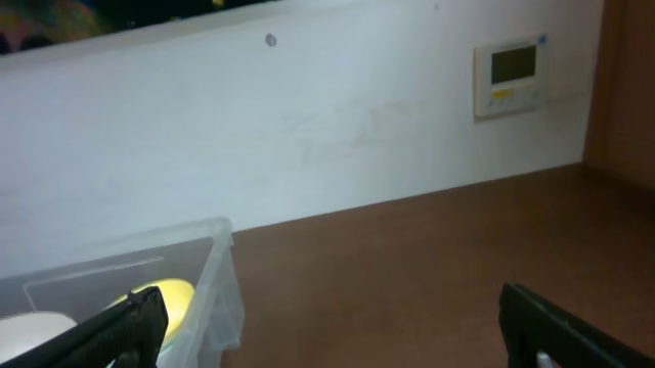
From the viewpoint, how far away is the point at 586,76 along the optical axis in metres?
0.594

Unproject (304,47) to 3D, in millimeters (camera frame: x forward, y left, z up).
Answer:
(547, 33, 223)

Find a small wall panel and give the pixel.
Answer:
(511, 75)

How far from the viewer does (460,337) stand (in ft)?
1.152

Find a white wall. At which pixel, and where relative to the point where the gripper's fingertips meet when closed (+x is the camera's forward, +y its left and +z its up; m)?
(306,112), offset (0.491, 0.032, 0.158)

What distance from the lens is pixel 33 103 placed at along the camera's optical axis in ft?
1.806

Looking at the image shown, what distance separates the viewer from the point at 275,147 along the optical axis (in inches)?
23.78

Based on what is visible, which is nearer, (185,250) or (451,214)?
(185,250)

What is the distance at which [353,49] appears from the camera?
553 millimetres

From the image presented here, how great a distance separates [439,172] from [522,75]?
8.72 inches

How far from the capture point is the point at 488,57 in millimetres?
569

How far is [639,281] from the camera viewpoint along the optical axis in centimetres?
37.3

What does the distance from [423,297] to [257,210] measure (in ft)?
1.171

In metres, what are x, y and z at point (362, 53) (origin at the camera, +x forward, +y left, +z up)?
(0.557, -0.064, 0.217)

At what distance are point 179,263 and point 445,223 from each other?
0.408m

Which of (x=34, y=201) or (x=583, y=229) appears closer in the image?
(x=583, y=229)

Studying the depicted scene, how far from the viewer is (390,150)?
62.1 centimetres

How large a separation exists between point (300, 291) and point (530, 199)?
1.374 ft

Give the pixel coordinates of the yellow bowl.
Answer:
[168, 300]
